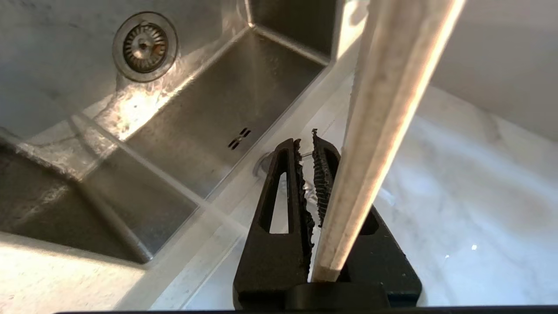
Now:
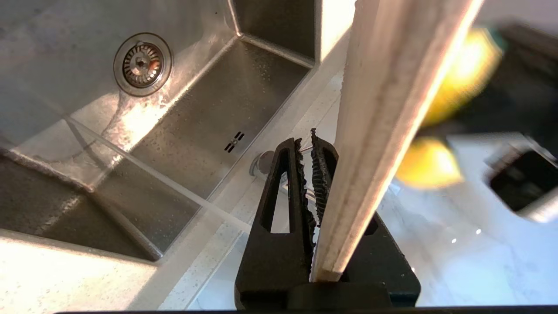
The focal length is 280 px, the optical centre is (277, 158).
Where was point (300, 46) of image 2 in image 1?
[316, 41]
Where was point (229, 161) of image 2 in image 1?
[232, 158]
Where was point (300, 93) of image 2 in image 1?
[313, 91]
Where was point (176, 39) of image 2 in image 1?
[184, 23]
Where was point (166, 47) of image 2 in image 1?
[173, 31]
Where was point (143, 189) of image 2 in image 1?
[137, 182]
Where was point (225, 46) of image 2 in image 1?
[235, 36]
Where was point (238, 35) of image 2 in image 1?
[250, 25]
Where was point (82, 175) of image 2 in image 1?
[69, 162]
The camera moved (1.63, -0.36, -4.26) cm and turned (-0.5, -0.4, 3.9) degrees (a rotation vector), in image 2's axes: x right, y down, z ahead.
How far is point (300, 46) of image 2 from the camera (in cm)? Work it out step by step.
Same point in image 1: (316, 41)
Lens distortion: small
Without the rotation = (316, 41) rotated by (0.5, 0.4, -3.9) degrees = (310, 36)
Parallax in x = 310 - 300 = 10 px
Pixels from centre = 310 - 277 = 33 px
Depth = (focal length × move right - pixels from centre × move ahead) / parallax = (280 × 1.63 - 33 × (-4.26)) / 10 = (456.4 - (-140.58)) / 10 = 596.98 / 10 = 59.7 cm
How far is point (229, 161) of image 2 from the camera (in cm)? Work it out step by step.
Same point in image 1: (232, 158)
Lens distortion: small
Without the rotation = (232, 158) rotated by (0.5, 0.4, -3.9) degrees = (234, 159)
Parallax in x = 234 - 229 = 5 px, too small to triangulate
Depth by eye ≈ 54.0 cm
